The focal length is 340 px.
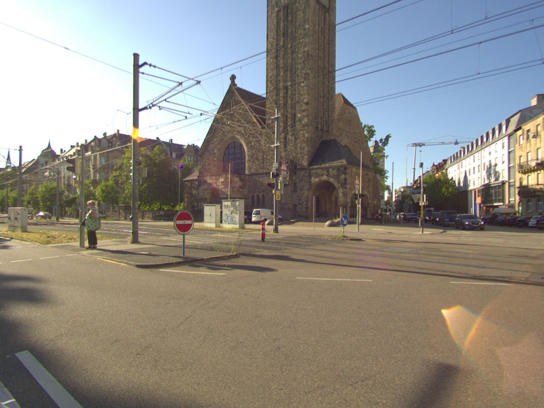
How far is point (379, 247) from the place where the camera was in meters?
13.6

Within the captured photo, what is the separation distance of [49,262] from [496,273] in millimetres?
10792

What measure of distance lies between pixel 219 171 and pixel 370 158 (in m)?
27.0

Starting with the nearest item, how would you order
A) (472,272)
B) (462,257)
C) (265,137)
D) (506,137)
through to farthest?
(472,272) → (462,257) → (265,137) → (506,137)

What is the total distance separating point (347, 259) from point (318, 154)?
35581 mm

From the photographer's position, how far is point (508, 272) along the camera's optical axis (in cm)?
769

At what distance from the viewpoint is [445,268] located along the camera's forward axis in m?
8.30

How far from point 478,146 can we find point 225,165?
6159 centimetres

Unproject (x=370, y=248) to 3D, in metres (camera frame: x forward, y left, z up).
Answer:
(13.01, -3.66, -1.61)

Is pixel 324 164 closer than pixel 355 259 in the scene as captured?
No

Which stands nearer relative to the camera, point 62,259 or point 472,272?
point 472,272

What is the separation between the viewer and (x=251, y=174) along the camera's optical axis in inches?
1946

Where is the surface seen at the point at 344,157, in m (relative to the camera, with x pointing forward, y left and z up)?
(42.27, -8.83, 5.59)

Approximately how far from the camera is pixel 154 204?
185 feet

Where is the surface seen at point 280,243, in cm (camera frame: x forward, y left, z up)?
(1435, -34, -162)

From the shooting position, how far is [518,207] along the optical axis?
6048 centimetres

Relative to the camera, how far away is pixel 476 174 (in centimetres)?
8222

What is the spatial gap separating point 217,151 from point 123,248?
4375cm

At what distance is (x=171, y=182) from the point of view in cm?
5548

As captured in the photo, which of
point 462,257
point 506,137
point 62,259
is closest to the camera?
point 62,259

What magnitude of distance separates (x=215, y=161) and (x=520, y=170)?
158 ft

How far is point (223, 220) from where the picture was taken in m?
25.6

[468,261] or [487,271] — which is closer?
[487,271]
